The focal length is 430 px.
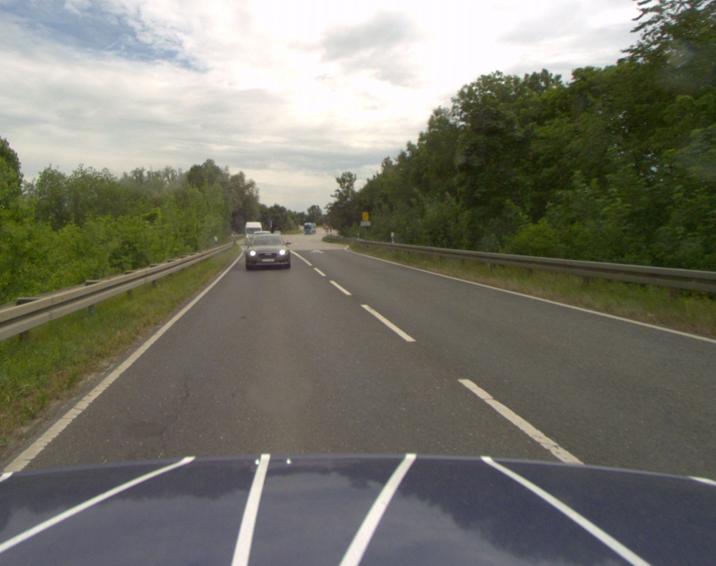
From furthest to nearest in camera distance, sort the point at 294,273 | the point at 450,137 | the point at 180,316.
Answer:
the point at 450,137 > the point at 294,273 > the point at 180,316

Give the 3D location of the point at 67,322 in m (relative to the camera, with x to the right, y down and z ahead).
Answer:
(-3.78, 0.55, 5.00)

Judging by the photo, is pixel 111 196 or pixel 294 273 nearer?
pixel 294 273

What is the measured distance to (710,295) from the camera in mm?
7624

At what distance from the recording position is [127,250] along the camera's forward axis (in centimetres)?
1315

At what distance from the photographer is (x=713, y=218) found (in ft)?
32.9

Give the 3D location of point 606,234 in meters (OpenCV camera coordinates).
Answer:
(5.74, -1.25, 11.84)

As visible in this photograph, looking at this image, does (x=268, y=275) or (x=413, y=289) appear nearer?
(x=413, y=289)

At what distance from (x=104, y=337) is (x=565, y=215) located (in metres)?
14.5

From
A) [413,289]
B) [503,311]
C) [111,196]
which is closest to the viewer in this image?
[503,311]

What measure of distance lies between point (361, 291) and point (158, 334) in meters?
6.08

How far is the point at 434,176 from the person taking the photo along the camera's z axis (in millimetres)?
37608

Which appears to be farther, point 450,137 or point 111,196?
point 450,137

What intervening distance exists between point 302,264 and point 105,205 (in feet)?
40.9

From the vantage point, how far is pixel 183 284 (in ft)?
37.4

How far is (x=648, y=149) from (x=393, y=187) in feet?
102

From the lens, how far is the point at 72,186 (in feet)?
68.4

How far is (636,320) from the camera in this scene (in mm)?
8146

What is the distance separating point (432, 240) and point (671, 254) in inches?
509

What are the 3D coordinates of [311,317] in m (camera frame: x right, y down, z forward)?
(-0.97, 0.66, 8.33)

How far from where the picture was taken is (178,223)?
77.1 feet

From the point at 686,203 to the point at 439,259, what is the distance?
8.32m

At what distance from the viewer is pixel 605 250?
12.4 metres
